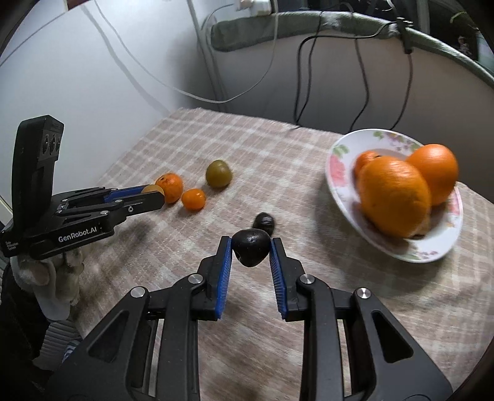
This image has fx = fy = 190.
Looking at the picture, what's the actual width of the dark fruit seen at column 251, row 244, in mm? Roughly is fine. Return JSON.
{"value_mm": 24}
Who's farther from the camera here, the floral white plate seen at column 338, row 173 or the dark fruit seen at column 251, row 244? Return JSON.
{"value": "floral white plate"}
